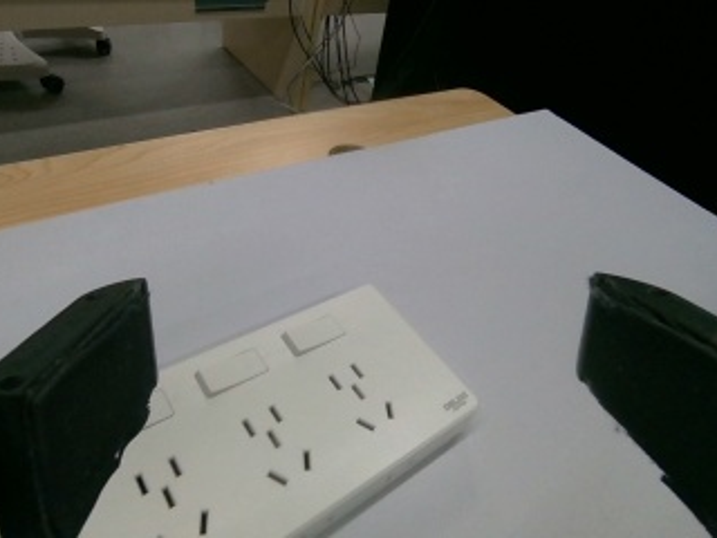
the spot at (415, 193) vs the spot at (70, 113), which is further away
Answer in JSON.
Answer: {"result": "spot at (70, 113)"}
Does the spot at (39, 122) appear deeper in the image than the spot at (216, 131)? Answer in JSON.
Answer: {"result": true}
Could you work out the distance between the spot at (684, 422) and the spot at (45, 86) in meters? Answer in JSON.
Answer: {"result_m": 1.88}
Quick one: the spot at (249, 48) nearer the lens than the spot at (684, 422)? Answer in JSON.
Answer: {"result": false}
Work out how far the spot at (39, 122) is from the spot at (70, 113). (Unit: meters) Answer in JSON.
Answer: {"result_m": 0.10}
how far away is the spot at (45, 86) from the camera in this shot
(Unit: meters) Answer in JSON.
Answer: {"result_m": 1.50}
